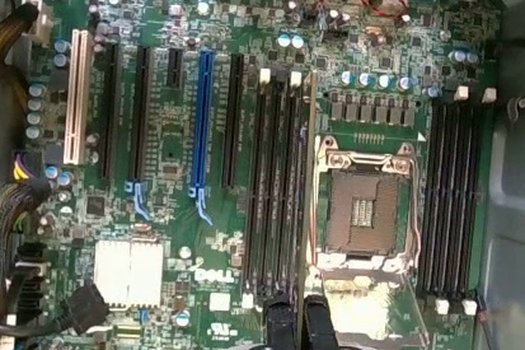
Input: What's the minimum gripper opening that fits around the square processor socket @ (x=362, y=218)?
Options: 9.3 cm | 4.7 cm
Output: 4.7 cm
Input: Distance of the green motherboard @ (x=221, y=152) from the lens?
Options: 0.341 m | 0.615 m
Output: 0.341 m
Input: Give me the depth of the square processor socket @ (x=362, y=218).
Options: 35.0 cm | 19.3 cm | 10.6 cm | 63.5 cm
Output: 35.0 cm
